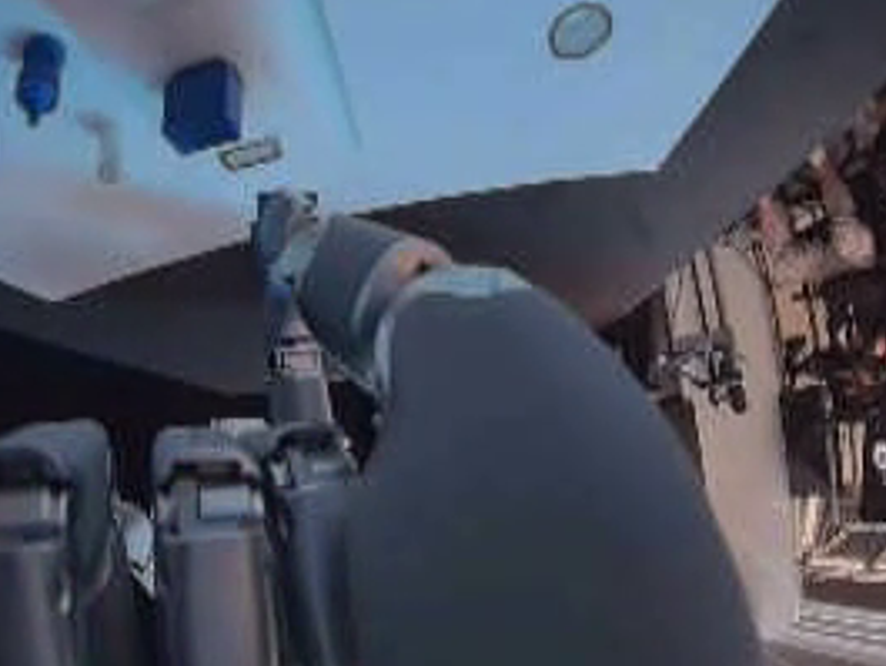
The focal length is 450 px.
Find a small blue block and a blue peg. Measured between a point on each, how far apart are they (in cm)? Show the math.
Small blue block: pixel (202, 98), depth ≈ 11.3 cm
Blue peg: pixel (38, 75), depth ≈ 9.3 cm
Offset across the image ≈ 4.7 cm
Depth offset = 11.3 − 9.3 = 2.0 cm
Total distance = √(offset across the image² + depth offset²) = √(4.7² + 2.0²) = 5.1 cm
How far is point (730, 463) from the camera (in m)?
2.19
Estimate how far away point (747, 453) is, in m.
2.17
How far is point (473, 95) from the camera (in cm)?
14.9
